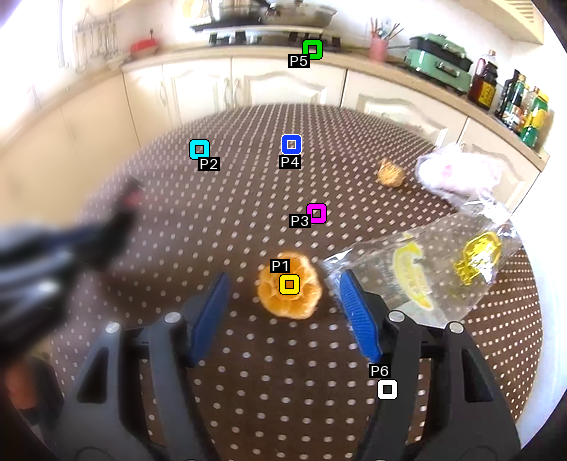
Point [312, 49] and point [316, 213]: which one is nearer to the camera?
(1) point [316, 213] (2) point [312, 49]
1
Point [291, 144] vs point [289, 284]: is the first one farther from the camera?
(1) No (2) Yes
2
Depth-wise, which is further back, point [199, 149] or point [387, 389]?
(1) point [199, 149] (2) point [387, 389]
1
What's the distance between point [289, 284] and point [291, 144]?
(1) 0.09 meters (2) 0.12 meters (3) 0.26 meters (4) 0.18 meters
4
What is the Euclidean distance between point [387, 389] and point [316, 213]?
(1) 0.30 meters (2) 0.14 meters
2
